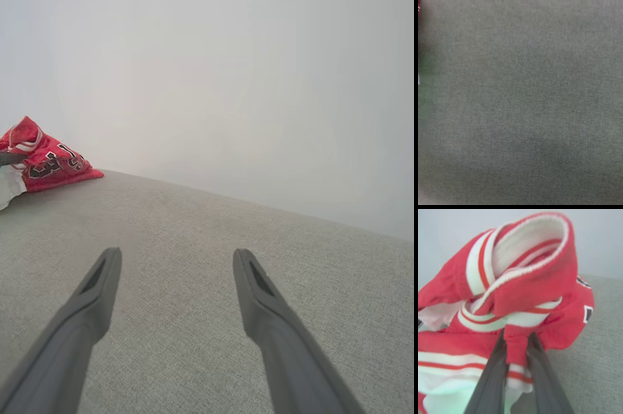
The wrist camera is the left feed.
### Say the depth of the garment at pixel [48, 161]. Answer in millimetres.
Roughly 474 millimetres.

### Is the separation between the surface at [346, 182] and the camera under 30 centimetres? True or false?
false

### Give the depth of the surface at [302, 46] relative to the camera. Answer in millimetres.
Looks like 473 millimetres.

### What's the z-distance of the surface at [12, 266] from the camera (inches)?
About 12.3 inches.

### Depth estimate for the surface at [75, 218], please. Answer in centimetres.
That's 40.0 centimetres.

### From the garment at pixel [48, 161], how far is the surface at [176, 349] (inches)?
approx 16.3 inches

